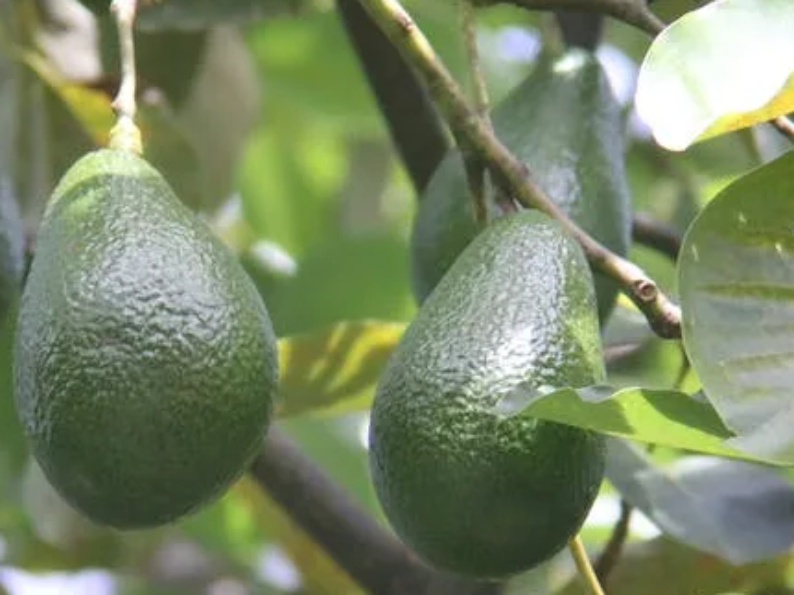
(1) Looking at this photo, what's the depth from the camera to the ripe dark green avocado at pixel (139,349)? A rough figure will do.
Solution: 93 centimetres.
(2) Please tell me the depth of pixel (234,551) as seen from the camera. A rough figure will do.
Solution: 196 centimetres.
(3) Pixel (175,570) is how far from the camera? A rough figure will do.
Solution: 197 centimetres.
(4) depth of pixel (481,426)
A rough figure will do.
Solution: 92 centimetres.
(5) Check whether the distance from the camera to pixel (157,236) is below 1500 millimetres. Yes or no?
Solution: Yes.
